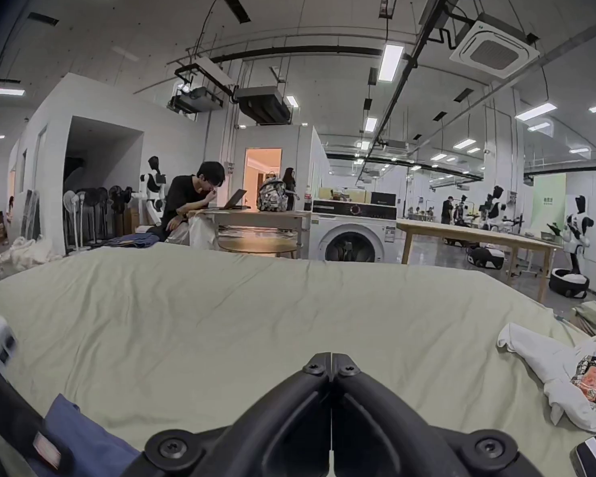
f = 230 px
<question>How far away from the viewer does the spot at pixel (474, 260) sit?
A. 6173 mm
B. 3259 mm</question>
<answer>B.</answer>
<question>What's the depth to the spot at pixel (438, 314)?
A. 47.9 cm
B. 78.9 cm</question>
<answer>A.</answer>
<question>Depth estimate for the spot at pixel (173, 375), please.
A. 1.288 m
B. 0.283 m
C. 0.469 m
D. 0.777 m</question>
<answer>B.</answer>
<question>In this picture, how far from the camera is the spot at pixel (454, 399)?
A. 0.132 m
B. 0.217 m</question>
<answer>B.</answer>
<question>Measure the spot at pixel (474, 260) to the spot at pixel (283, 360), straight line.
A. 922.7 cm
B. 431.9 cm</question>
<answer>B.</answer>
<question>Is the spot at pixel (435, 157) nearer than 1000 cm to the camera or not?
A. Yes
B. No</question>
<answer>A.</answer>
